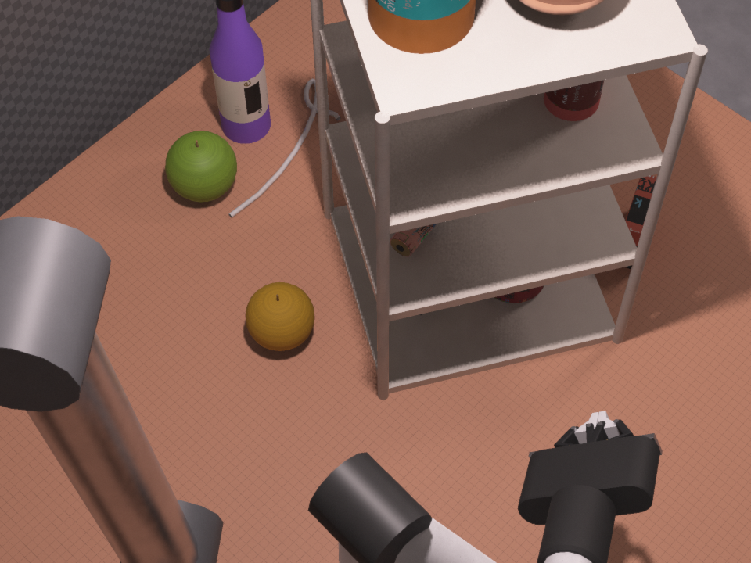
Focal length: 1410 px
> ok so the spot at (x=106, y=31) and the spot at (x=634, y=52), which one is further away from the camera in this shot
the spot at (x=106, y=31)
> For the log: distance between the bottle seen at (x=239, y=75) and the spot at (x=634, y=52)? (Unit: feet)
1.9 ft
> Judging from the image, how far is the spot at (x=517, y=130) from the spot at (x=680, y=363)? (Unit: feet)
1.3 ft
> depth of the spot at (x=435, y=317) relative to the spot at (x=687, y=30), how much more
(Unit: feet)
1.3 ft
